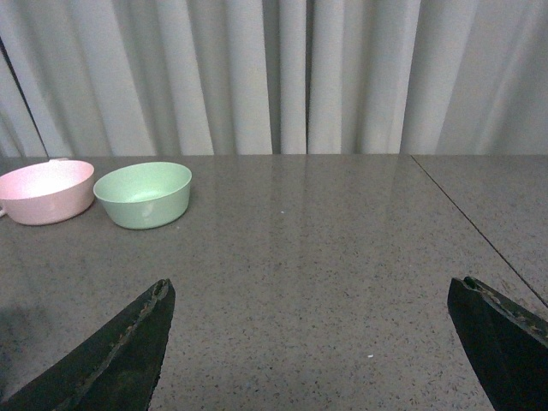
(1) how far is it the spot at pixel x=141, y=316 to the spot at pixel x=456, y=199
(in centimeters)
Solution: 49.1
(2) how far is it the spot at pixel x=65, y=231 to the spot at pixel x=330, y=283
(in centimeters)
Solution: 32.3
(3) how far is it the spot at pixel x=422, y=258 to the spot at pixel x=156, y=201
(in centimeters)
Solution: 29.9
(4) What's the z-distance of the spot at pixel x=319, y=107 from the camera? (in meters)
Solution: 0.593
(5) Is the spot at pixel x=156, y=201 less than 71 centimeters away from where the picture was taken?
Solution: Yes
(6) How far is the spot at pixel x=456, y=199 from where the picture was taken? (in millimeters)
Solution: 475
